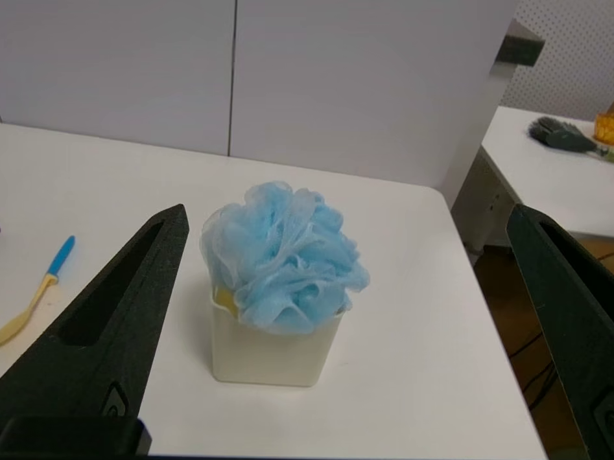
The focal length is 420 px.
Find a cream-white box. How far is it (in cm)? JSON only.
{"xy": [271, 352], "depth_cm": 38.9}
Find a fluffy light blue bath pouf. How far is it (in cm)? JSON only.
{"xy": [281, 256], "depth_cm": 31.8}
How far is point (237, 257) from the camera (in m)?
0.315
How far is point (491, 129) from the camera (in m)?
1.077
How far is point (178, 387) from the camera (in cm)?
41.9
